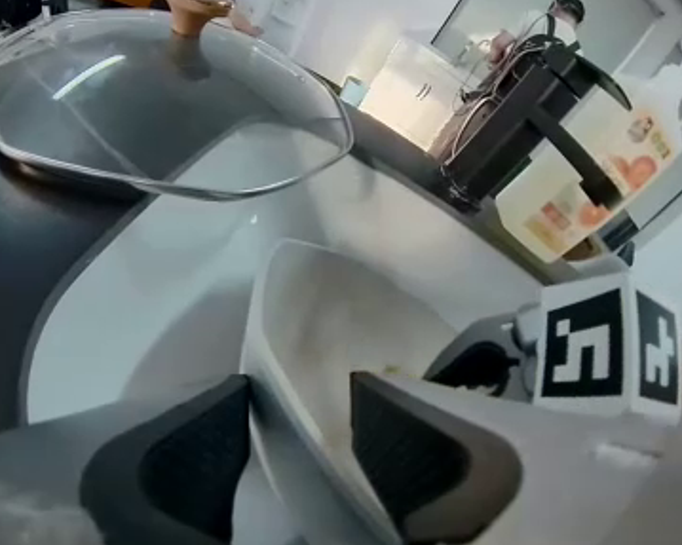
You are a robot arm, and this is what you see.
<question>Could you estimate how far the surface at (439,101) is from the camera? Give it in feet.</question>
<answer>Close to 5.8ft.</answer>
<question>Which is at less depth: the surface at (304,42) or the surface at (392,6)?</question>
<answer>The surface at (392,6) is the nearer one.</answer>
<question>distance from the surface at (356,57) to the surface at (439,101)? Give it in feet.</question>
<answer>Best guess: 2.6ft.</answer>
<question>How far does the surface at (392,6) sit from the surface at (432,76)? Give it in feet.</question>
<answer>They're about 2.2ft apart.</answer>
